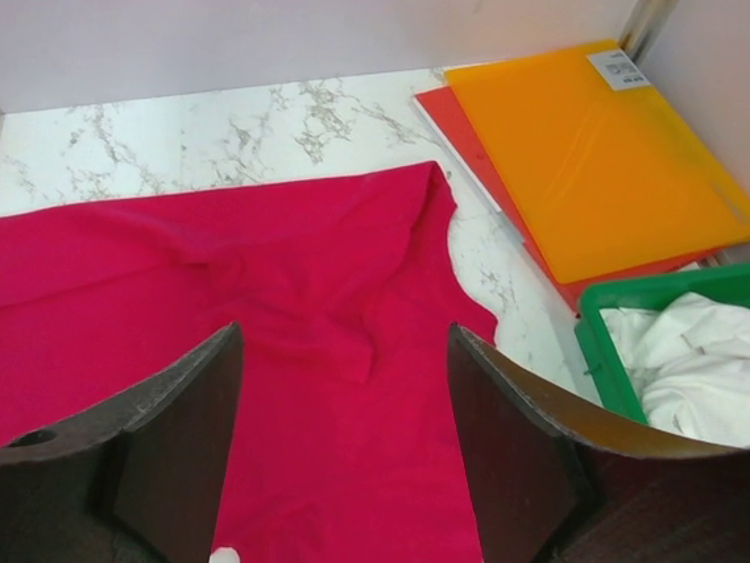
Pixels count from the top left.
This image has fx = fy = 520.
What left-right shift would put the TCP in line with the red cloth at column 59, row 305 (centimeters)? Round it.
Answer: left 27 cm
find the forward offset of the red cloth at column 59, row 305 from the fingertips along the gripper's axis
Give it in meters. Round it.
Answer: 0.21 m
